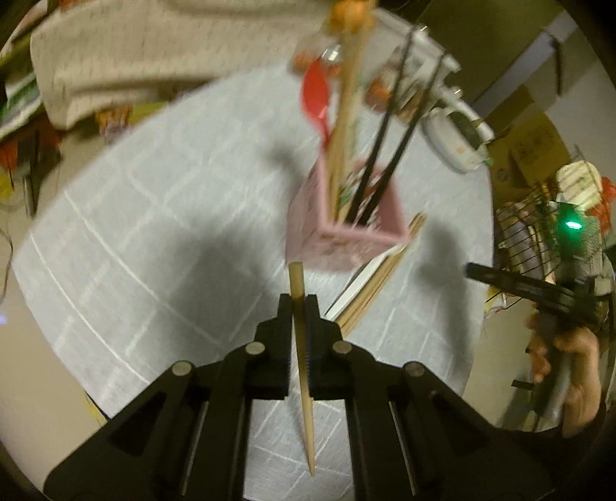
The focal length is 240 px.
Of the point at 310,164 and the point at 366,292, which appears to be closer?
the point at 366,292

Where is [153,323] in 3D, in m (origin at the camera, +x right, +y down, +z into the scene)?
(-0.134, 0.075, 0.182)

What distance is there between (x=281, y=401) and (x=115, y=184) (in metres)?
0.296

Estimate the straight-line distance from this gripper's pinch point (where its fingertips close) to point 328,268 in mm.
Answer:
114

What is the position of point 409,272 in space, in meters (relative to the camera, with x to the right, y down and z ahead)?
(0.153, 0.040, 0.299)

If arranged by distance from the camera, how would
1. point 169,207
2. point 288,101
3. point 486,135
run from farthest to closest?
1. point 486,135
2. point 288,101
3. point 169,207

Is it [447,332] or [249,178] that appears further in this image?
[447,332]

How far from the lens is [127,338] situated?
167 mm

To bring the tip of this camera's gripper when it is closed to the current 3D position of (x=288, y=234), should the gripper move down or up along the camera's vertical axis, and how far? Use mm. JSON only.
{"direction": "up", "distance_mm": 44}

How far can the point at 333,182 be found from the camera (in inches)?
6.69

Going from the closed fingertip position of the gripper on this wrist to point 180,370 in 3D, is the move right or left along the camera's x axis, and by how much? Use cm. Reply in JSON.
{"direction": "left", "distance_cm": 3.7}

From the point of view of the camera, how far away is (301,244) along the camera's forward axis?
19.9cm

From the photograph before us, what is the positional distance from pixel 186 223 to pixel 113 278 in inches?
3.83

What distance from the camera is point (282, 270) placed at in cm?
24.3

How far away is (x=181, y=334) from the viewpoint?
18.8 cm

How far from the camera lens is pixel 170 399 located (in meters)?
0.048

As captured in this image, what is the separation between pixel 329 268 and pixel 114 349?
9.29 inches

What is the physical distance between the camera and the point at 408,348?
25.9cm

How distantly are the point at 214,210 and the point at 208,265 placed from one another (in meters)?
0.060

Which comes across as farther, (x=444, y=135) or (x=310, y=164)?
(x=444, y=135)

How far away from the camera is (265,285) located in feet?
0.761

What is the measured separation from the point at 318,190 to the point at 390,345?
207mm

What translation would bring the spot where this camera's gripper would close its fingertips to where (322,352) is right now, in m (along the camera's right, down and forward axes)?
(0.009, 0.004, -0.053)

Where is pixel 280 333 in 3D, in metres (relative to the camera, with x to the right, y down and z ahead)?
(-0.007, 0.036, 0.089)

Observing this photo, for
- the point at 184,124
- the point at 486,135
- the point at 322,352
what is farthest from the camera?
the point at 486,135

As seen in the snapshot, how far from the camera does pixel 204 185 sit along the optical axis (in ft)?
0.803

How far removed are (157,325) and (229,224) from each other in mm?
126
